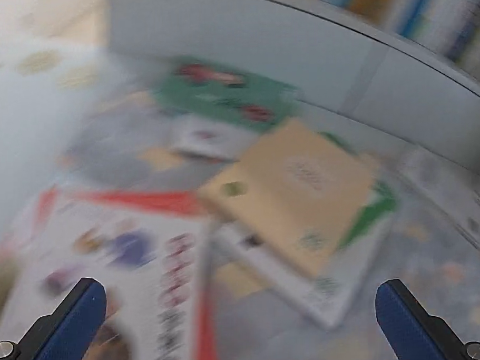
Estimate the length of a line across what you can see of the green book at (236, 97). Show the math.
Physical size: about 21.9 cm
Edges: (167, 78), (293, 113)
Apparent size = sqrt((293 - 167)^2 + (113 - 78)^2) = 131 px
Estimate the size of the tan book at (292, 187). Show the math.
Physical size: about 16.4 cm
Edges: (245, 151), (347, 229)
Apparent size = sqrt((347 - 245)^2 + (229 - 151)^2) = 128 px
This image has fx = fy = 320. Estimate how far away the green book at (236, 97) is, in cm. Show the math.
Distance = focal length * physical size / apparent size = 320 * 21.9 / 131 = 53.5 cm
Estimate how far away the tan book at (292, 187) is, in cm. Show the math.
Distance = focal length * physical size / apparent size = 320 * 16.4 / 128 = 41.0 cm
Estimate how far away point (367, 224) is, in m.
0.41
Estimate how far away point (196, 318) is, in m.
0.27
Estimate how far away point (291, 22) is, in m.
0.49
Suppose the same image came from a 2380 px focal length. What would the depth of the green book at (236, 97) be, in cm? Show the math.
Distance = focal length * physical size / apparent size = 2380 * 21.9 / 131 = 397.9 cm
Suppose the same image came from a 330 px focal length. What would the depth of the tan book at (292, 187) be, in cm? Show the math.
Distance = focal length * physical size / apparent size = 330 * 16.4 / 128 = 42.3 cm
